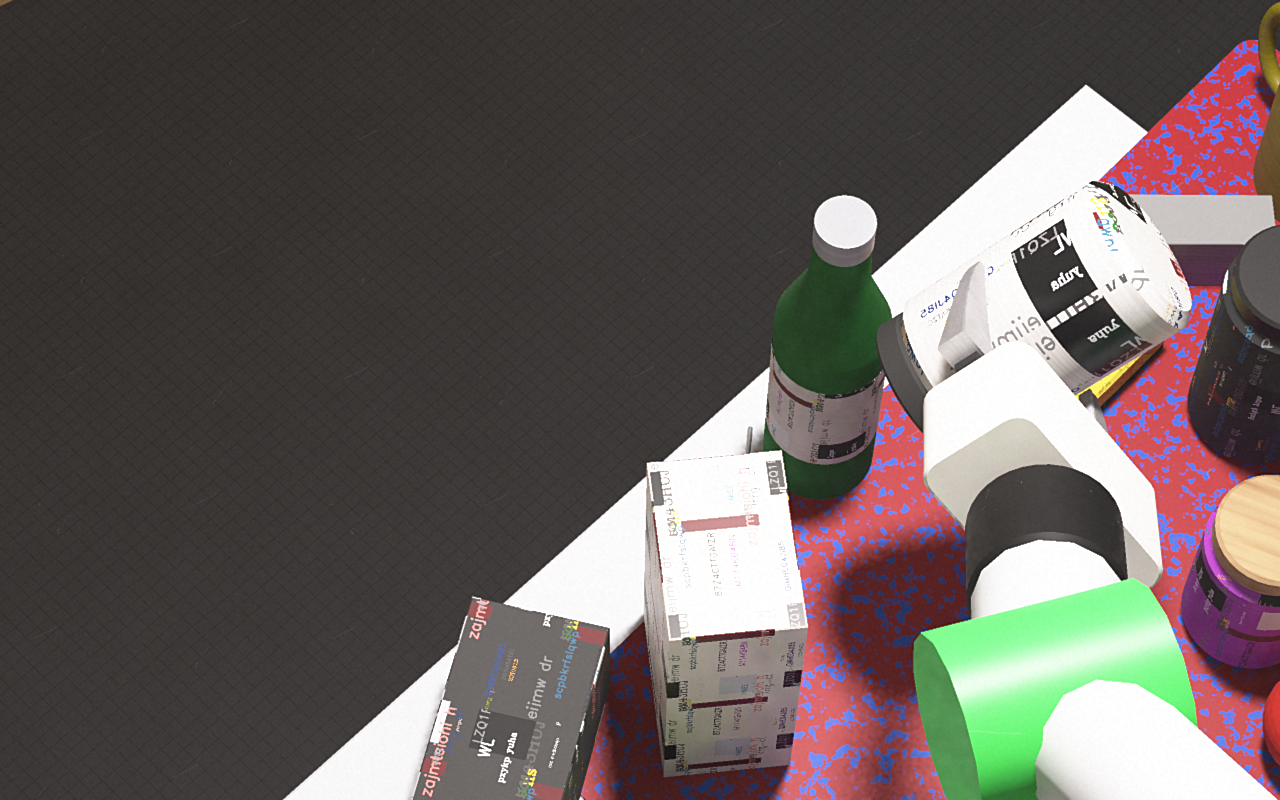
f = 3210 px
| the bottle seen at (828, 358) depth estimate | 1.60 m |
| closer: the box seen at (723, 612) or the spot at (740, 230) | the box seen at (723, 612) |
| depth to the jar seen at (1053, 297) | 1.47 m |
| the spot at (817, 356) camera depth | 1.61 m |
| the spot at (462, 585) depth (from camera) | 2.72 m |
